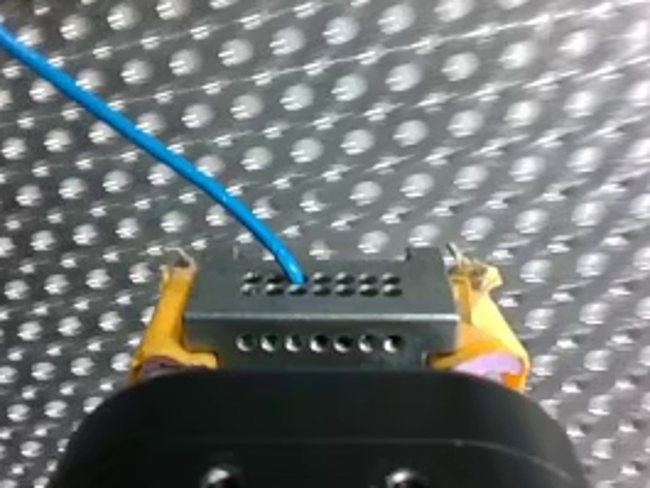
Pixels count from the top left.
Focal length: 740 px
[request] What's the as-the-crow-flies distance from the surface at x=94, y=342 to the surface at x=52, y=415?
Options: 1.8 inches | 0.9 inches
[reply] 1.8 inches
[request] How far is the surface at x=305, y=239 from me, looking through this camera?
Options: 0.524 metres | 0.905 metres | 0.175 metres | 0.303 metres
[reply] 0.303 metres
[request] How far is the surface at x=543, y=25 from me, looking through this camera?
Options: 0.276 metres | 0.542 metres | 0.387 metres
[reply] 0.276 metres
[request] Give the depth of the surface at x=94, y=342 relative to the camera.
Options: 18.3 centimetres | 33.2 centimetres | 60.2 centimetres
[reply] 33.2 centimetres
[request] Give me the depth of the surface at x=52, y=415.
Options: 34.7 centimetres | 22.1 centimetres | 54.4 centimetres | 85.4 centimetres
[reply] 34.7 centimetres
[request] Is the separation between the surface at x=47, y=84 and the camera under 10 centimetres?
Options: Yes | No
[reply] No
